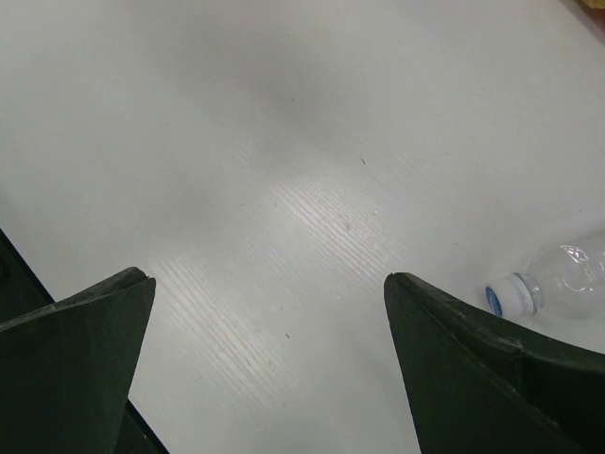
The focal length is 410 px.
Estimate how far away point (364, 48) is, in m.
0.391
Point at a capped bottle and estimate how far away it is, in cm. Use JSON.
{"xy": [594, 274], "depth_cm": 27.9}
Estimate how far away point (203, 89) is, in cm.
40.9
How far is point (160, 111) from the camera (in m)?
0.412
